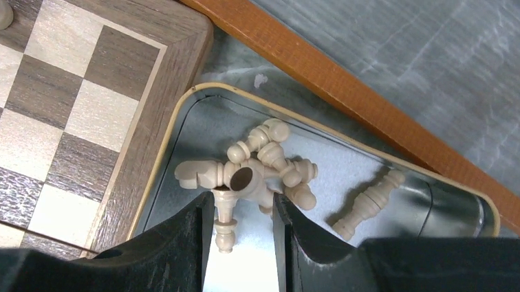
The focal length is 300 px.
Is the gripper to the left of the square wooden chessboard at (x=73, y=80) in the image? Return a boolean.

false

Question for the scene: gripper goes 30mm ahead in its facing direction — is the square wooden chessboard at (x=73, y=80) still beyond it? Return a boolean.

true

